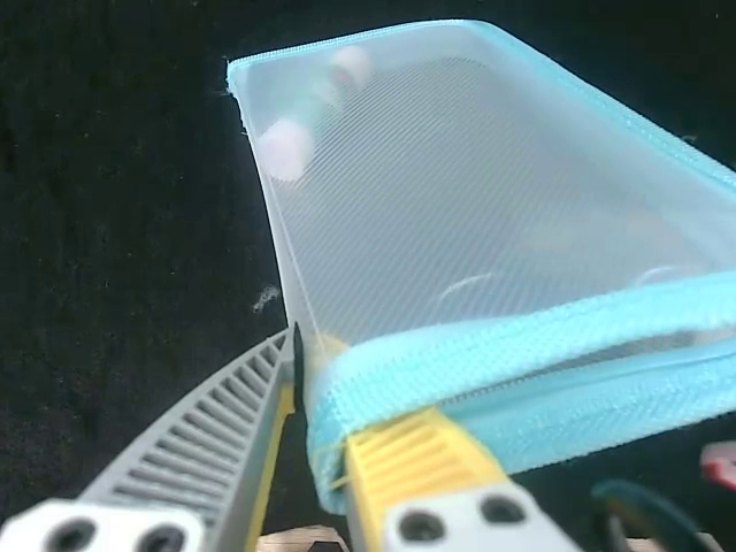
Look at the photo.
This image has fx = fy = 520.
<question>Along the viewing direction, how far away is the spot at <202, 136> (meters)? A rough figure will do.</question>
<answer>About 0.27 m from the camera.</answer>
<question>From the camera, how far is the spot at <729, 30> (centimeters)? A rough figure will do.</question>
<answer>Roughly 27 cm from the viewpoint.</answer>
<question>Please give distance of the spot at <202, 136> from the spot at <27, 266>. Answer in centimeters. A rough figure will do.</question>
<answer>approx 11 cm</answer>
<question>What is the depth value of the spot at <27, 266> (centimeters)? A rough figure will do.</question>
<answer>27 cm from the camera.</answer>
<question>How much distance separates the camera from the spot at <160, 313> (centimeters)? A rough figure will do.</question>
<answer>Roughly 28 cm.</answer>
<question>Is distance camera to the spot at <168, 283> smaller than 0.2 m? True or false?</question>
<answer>false</answer>
